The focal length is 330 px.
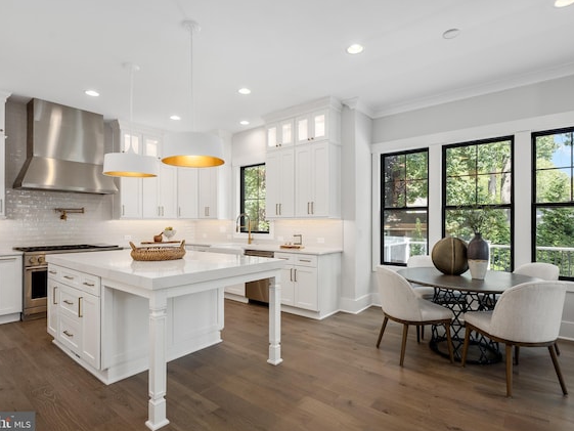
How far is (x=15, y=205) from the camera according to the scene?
4674mm

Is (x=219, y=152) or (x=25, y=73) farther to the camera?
(x=25, y=73)

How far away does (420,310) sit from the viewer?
2892 millimetres

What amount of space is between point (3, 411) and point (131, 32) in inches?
121

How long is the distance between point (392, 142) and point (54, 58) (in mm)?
4211

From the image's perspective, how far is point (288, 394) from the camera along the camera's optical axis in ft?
8.00

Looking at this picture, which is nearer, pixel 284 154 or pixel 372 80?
pixel 372 80

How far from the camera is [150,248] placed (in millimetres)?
2915

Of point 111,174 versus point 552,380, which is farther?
point 111,174

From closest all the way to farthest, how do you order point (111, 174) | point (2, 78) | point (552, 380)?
point (552, 380), point (111, 174), point (2, 78)

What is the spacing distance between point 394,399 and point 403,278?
98 centimetres

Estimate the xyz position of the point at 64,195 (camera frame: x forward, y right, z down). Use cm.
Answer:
(513, -342, -31)

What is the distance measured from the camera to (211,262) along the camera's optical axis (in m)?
2.77

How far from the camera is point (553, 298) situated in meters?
2.37

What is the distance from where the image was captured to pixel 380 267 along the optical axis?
10.2ft

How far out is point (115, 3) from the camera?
2.56 meters

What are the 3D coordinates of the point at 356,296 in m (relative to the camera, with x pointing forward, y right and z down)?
(4.61, 0.98, 1.14)

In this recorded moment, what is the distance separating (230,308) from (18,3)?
13.1 feet

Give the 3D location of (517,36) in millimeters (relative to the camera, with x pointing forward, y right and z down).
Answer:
(2971, 2097, -1629)

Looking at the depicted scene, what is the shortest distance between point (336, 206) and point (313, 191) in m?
0.38

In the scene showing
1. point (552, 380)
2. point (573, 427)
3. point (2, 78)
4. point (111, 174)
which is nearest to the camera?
point (573, 427)

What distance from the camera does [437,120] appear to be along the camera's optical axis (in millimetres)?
4443

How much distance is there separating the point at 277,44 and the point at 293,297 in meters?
3.10
